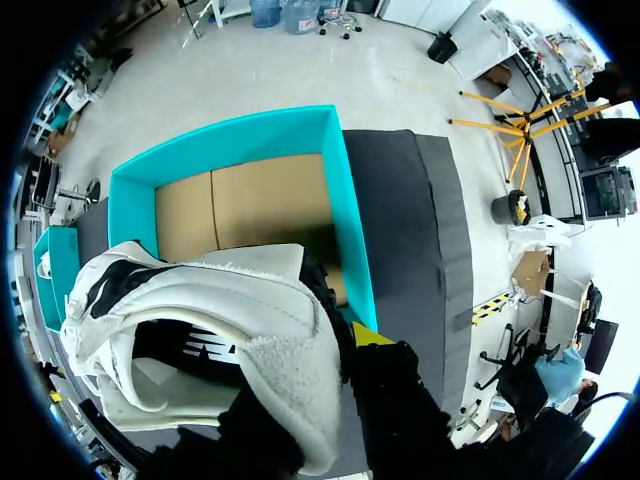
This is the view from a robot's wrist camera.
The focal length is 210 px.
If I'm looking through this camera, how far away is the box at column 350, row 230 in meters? 0.254 meters
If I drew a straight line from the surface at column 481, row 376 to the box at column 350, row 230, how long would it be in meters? 2.226 meters
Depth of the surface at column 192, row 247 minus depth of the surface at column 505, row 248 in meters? -1.033 meters
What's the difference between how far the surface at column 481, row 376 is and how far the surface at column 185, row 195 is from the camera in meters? 1.076 meters
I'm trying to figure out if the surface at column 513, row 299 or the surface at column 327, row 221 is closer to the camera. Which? The surface at column 327, row 221
